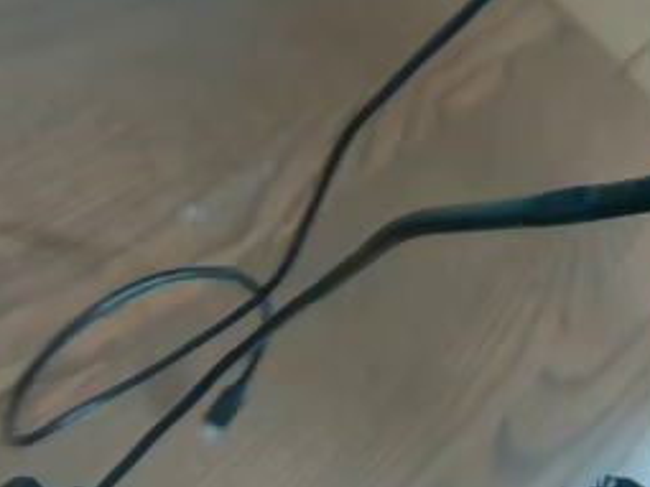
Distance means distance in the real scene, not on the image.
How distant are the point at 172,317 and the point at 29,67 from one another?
18.3 centimetres

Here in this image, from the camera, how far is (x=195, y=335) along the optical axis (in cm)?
46.6

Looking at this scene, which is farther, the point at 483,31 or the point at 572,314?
the point at 483,31

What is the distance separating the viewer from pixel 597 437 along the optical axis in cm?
57.0

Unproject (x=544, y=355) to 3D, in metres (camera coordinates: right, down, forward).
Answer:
(0.155, 0.079, 0.587)

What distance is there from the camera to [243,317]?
48.7 cm

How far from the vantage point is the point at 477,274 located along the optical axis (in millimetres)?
599

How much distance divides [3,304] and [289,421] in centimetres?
16.5

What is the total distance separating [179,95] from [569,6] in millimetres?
490

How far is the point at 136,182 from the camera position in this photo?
0.501 m

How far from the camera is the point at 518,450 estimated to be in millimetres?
532

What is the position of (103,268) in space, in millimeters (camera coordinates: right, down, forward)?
(-123, 14, 460)

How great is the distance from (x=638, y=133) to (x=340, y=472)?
20.10 inches

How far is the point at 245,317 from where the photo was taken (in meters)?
0.488

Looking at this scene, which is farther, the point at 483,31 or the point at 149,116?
the point at 483,31

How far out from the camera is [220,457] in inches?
17.17

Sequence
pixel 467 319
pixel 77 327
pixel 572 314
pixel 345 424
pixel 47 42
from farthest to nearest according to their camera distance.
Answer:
pixel 572 314 → pixel 467 319 → pixel 47 42 → pixel 345 424 → pixel 77 327

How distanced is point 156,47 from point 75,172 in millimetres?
127

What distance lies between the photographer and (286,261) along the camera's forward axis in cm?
52.2

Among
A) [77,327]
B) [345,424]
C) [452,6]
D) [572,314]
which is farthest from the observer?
[452,6]

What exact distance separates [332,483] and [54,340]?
168 millimetres

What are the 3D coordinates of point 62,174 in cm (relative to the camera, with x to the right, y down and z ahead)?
(-15.2, -4.0, 47.9)

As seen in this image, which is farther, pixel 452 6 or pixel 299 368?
pixel 452 6
